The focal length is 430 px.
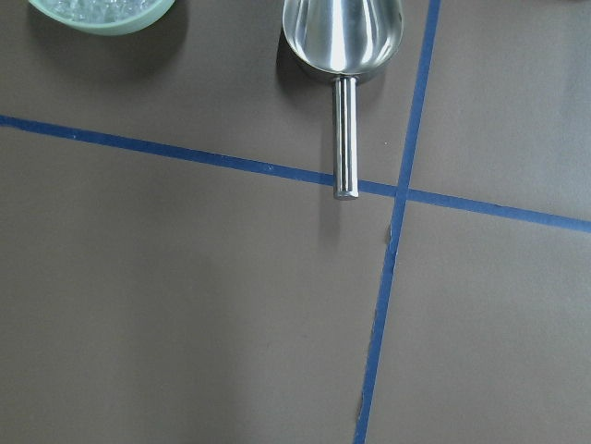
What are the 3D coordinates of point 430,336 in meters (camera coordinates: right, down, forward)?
(0.118, 0.102, 0.376)

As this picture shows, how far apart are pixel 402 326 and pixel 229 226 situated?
0.573ft

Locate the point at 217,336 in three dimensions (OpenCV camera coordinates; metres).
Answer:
(-0.068, 0.099, 0.367)

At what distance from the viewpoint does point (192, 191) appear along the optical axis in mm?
368

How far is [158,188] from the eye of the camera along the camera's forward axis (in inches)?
14.41

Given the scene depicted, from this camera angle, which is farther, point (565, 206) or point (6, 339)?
point (565, 206)

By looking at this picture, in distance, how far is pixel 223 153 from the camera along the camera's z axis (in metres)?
0.369

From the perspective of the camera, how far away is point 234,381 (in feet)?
1.205

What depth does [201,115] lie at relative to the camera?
0.369m

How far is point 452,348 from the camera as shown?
14.84 inches

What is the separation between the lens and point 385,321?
37.4 centimetres

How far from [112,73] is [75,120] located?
0.168ft

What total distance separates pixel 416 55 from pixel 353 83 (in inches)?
3.46

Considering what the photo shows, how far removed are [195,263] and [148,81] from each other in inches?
6.33

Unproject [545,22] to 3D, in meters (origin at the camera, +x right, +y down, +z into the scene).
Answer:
(0.225, -0.179, 0.385)

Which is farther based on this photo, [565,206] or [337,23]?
[565,206]

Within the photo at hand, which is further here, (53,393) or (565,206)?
(565,206)

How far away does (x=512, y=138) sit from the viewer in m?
0.382

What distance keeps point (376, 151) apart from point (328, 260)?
0.343 ft

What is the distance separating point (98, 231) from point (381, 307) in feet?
0.828

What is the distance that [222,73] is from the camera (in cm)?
37.0
